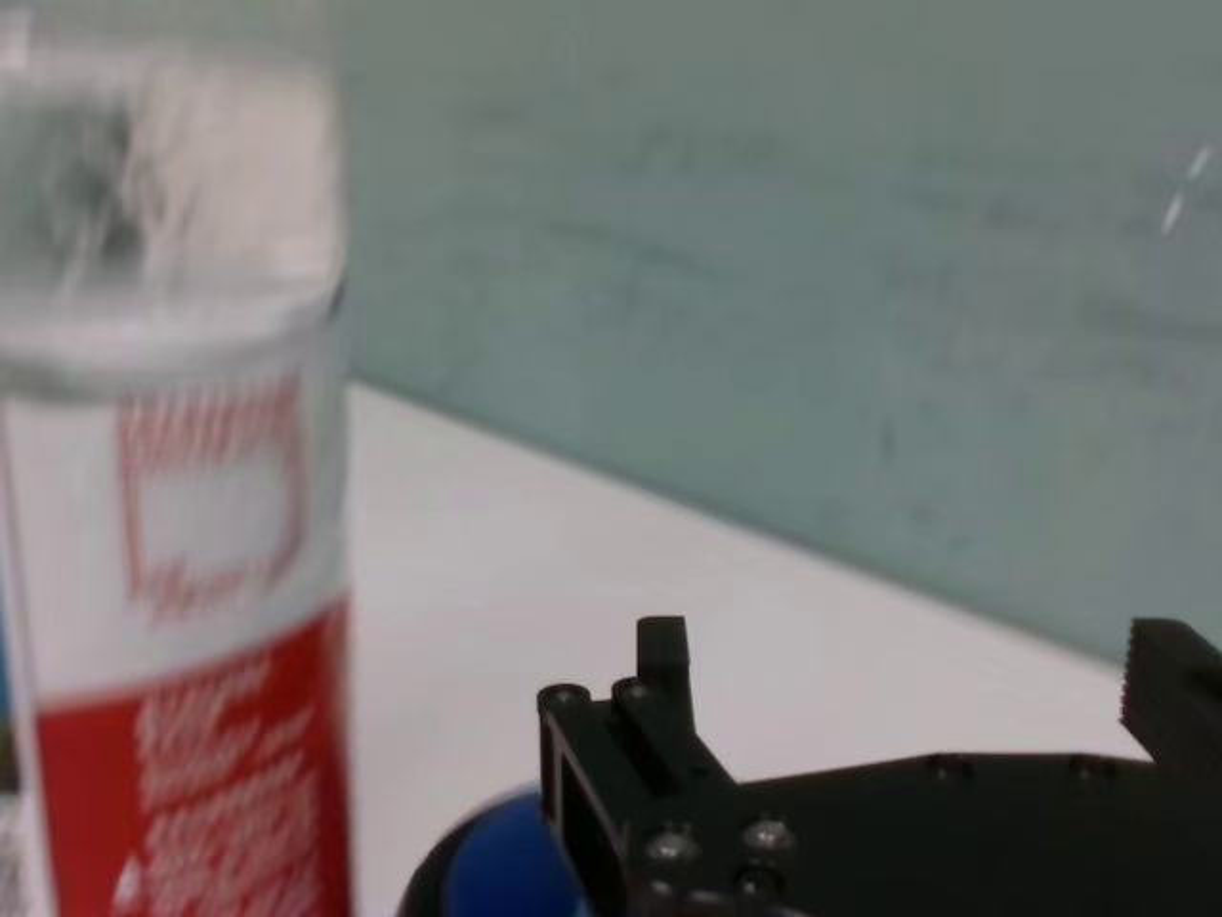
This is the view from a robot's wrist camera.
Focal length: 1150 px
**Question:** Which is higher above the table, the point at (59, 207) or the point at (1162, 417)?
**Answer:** It's the point at (59, 207).

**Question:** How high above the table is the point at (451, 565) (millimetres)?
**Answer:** It's 0 mm up.

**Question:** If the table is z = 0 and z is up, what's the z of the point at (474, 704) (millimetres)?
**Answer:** It's 0 mm up.

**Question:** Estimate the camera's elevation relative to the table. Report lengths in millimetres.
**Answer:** It's 153 mm up.

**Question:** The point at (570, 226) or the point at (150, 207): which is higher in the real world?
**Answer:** The point at (150, 207) is higher.

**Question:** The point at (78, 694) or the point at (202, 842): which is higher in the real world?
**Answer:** The point at (78, 694) is higher.

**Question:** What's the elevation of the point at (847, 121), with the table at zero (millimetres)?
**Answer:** It's 150 mm up.

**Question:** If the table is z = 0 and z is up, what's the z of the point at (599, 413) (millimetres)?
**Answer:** Its height is 25 mm.

